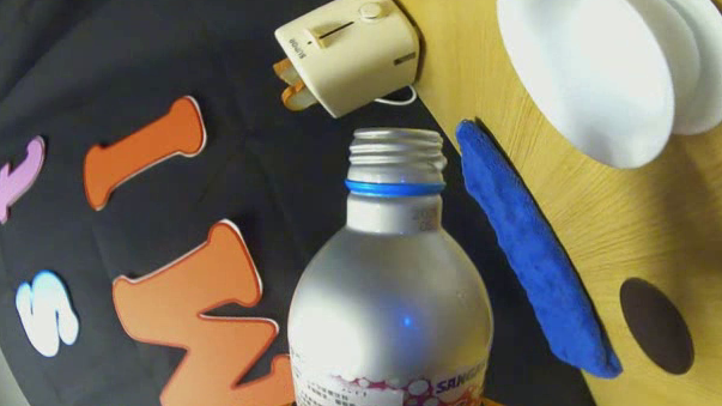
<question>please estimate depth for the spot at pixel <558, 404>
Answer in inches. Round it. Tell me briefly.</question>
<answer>12 inches from the camera.</answer>
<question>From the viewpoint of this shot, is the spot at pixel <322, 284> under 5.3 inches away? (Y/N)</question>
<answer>Y</answer>
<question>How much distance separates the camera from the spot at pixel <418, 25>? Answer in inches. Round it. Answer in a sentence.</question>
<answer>Its depth is about 12 inches.</answer>
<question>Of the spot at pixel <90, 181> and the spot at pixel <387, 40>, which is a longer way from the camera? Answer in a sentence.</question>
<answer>The spot at pixel <90, 181> is further away.</answer>
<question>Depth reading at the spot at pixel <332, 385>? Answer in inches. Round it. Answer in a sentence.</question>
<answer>It's 3 inches away.</answer>
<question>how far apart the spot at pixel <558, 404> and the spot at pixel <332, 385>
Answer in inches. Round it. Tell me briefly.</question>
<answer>15 inches</answer>
